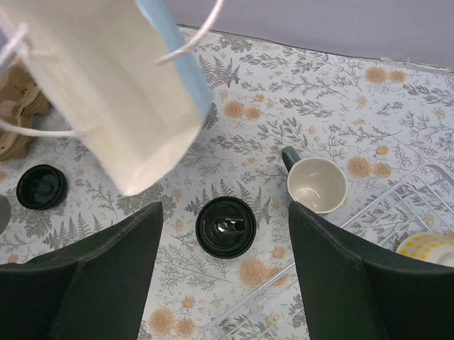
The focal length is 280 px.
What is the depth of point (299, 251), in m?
0.127
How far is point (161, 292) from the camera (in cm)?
47.7
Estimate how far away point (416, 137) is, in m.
0.503
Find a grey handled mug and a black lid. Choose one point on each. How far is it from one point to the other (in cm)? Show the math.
Grey handled mug: at (317, 184), depth ≈ 41.6 cm
Black lid: at (225, 221), depth ≈ 39.4 cm
Gap across the image ≈ 14.6 cm
Depth gap = 41.6 - 39.4 = 2.2 cm
Distance = √(gap across the image² + depth gap²) = √(14.6² + 2.2²) = 14.8 cm
